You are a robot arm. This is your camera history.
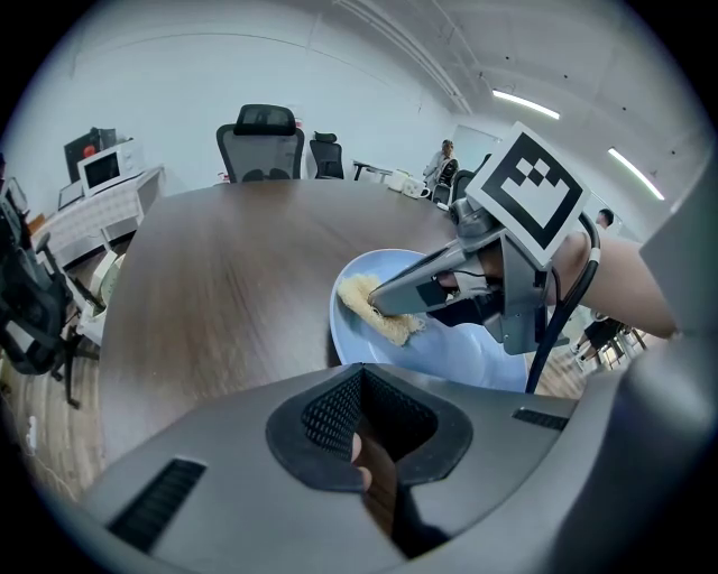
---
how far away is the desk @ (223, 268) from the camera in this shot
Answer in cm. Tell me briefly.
Approximately 18.8 cm.
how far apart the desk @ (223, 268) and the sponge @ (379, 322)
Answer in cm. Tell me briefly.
Close to 20.8 cm.
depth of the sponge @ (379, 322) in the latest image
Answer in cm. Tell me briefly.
Roughly 16.1 cm.
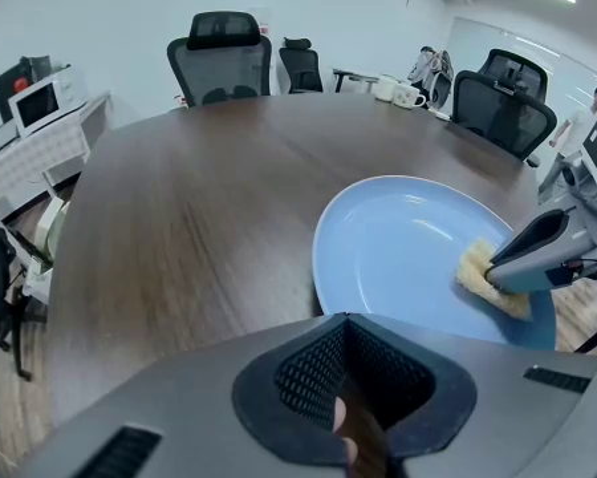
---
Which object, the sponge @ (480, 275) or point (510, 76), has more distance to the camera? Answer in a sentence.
It's point (510, 76).
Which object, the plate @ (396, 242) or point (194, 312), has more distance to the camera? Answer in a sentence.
That's the plate @ (396, 242).
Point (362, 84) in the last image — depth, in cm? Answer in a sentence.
The depth is 263.4 cm.
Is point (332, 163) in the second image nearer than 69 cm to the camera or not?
Yep.
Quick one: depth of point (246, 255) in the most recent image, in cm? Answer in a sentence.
It's 18.8 cm away.
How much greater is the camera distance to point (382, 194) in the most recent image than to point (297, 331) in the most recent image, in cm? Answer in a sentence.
It's 13.1 cm deeper.
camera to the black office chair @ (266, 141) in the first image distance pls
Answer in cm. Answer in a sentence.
I'd estimate 77.2 cm.
